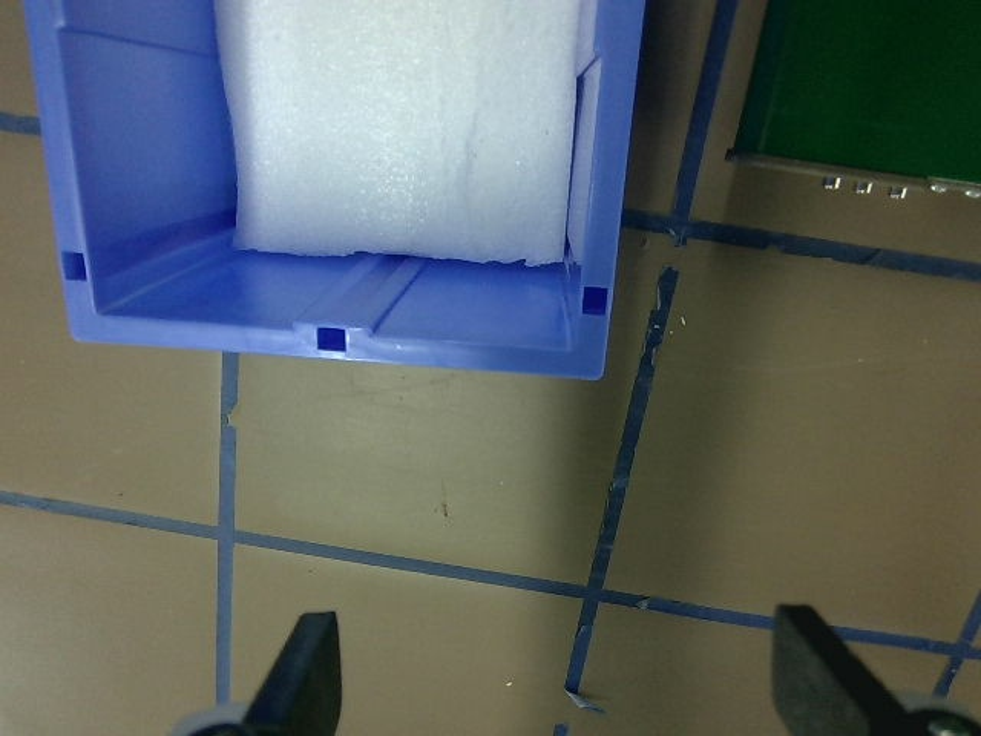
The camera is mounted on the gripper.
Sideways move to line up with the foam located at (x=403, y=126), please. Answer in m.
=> Left by 0.056 m.
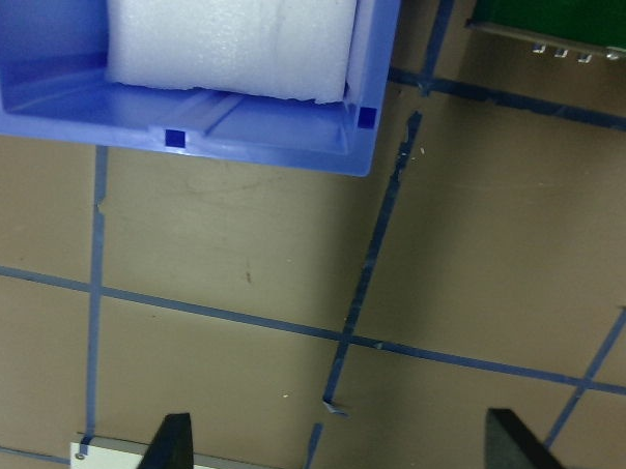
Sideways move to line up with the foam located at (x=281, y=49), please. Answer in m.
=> Left by 0.023 m.
